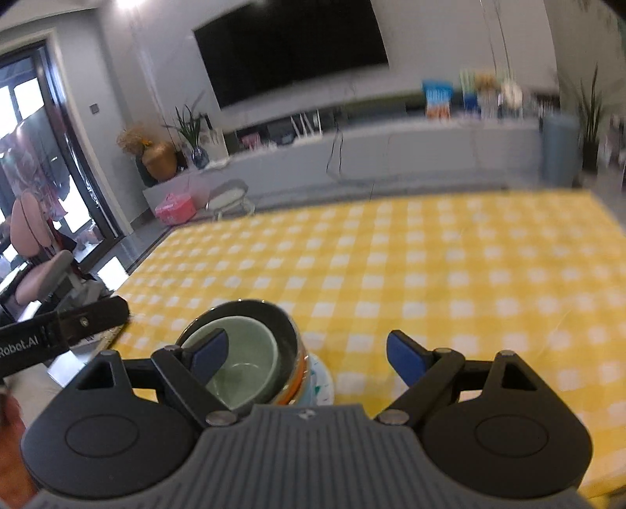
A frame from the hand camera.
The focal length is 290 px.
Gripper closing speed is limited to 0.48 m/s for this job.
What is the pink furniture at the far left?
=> an office chair
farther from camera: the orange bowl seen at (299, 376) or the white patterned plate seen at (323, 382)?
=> the white patterned plate
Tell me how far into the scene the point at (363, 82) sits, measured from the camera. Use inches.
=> 62 inches
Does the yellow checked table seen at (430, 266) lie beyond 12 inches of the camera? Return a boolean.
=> true
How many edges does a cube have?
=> 12 edges
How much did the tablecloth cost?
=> can't tell from the photo
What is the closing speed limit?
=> 0.48 m/s
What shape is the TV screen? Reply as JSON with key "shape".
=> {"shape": "rectangle"}
